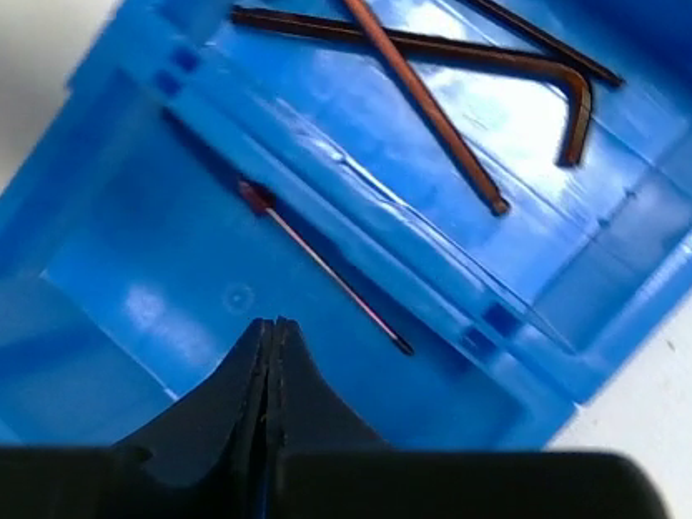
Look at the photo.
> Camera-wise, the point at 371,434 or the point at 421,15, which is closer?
Comparing the point at 371,434 and the point at 421,15, the smaller distance from the camera belongs to the point at 371,434.
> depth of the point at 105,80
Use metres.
The point at 105,80 lies at roughly 0.281 m from the camera.
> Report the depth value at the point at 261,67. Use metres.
Measured from the camera, the point at 261,67 is 0.322 m away.
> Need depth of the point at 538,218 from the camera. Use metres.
The point at 538,218 has a depth from the camera of 0.308 m.
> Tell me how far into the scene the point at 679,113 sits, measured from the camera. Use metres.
The depth of the point at 679,113 is 0.297 m.
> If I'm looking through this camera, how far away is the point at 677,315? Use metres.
By my estimate, the point at 677,315 is 0.303 m from the camera.
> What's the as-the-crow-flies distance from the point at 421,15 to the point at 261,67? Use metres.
Straight-line distance, the point at 421,15 to the point at 261,67: 0.081 m.
